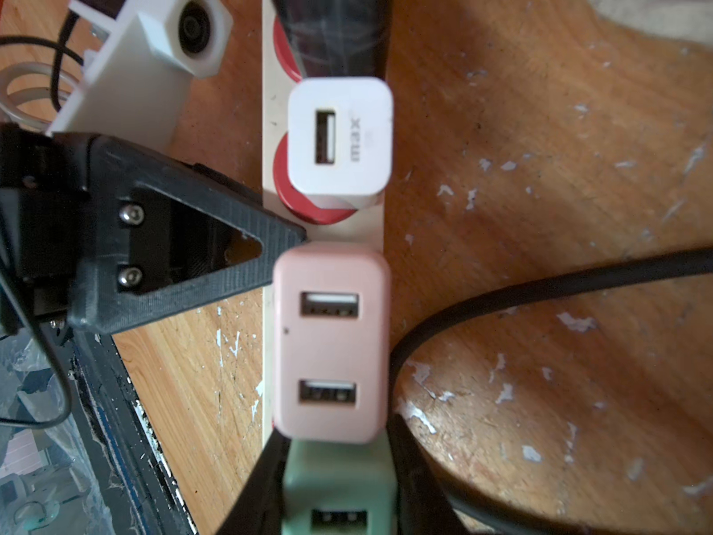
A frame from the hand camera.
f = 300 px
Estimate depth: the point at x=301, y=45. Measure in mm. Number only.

68

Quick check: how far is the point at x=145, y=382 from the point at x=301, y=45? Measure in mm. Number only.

262

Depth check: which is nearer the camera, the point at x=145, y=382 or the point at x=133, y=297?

point at x=133, y=297

